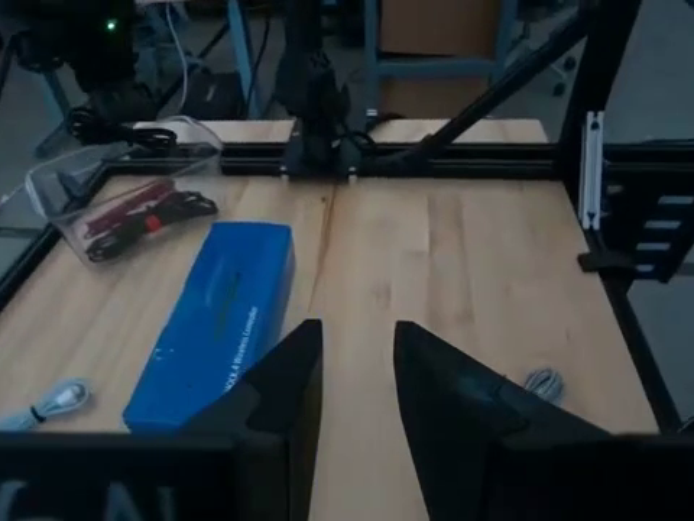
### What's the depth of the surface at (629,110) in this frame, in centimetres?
The camera is 267.5 centimeters from the surface at (629,110).

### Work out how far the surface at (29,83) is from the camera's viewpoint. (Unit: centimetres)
It's about 345.3 centimeters away.

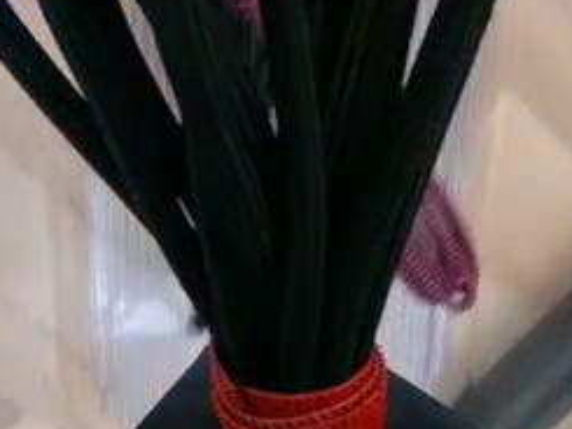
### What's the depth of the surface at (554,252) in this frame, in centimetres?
The camera is 27.0 centimeters from the surface at (554,252).

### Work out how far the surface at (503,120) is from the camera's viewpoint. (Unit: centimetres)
It's about 25.4 centimeters away.

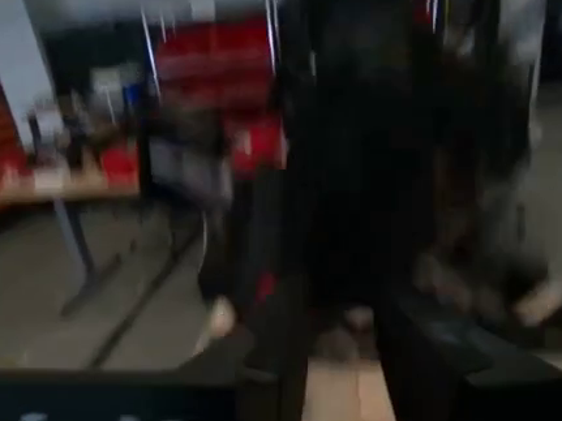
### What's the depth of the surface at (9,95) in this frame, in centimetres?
The camera is 434.6 centimeters from the surface at (9,95).

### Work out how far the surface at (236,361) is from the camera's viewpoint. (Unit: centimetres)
It's about 6.1 centimeters away.

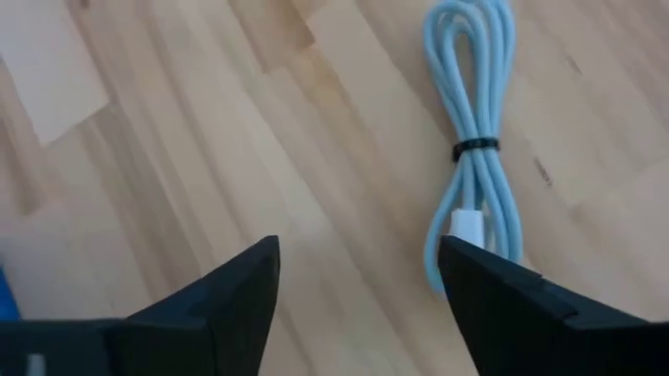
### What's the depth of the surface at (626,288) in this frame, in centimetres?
The camera is 12.0 centimeters from the surface at (626,288).

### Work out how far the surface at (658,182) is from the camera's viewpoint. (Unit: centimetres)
It's about 12.2 centimeters away.

